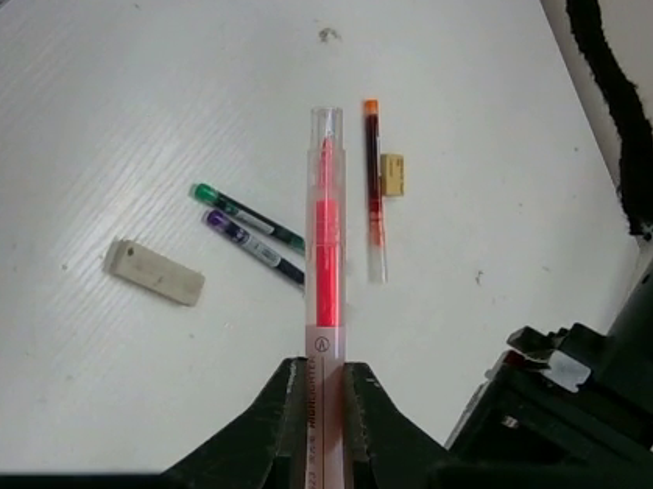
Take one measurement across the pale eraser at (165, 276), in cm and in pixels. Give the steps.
Real size: about 5.6 cm
Edges: (110, 252), (200, 291)
Size in the image = sqrt((200 - 110)^2 + (291 - 252)^2) = 98 px
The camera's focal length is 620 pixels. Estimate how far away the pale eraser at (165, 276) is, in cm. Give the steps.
Distance = focal length * real size / size in the image = 620 * 5.6 / 98 = 35.4 cm
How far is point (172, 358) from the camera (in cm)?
37.0
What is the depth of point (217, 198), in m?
0.378
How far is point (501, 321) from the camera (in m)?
0.621
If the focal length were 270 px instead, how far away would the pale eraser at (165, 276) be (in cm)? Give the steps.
Distance = focal length * real size / size in the image = 270 * 5.6 / 98 = 15.4 cm
